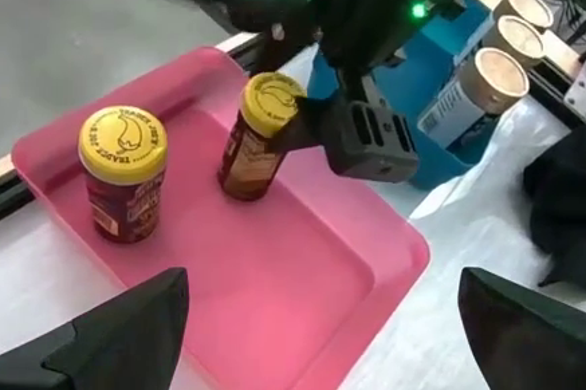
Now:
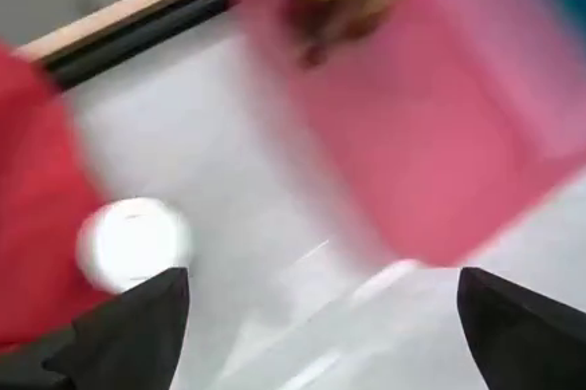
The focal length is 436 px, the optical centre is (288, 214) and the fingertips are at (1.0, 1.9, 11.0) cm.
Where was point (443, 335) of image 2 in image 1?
out of view
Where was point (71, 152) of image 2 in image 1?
out of view
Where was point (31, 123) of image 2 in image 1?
out of view
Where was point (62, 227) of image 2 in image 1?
out of view
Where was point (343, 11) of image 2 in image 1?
[142, 196]
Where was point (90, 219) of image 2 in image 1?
out of view
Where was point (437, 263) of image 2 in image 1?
out of view
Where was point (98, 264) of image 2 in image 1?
out of view
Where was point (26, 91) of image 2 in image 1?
out of view
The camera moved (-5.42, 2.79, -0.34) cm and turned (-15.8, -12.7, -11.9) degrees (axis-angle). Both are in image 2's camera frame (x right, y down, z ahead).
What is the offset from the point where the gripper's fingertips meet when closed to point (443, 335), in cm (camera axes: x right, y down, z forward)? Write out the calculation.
Same point in image 1: out of view, so can't triangulate
Depth by eye ≈ 33.5 cm
Right of the camera = (x − centre x) × depth / focal length = (443 − 288) × 33.5 / 436 = 11.9 cm
Down from the camera = (y − centre y) × depth / focal length = (335 − 214) × 33.5 / 436 = 9.3 cm
Offset = (right, down, depth) − fingertips = (11.9, 9.3, 33.5) − (1.0, 1.9, 11.0) = (10.9, 7.4, 22.5) cm
Is that point where the fingertips would close? no
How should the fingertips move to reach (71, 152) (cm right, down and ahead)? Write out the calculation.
Same point in image 1: out of view, so can't triangulate
Depth by eye ≈ 28.3 cm
Right of the camera = (x − centre x) × depth / focal length = (71 − 288) × 28.3 / 436 = -14.1 cm
Down from the camera = (y − centre y) × depth / focal length = (152 − 214) × 28.3 / 436 = -4.0 cm
Offset = (right, down, depth) − fingertips = (-14.1, -4.0, 28.3) − (1.0, 1.9, 11.0) = (-15.1, -5.9, 17.3) cm
Is that point where the fingertips would close? no
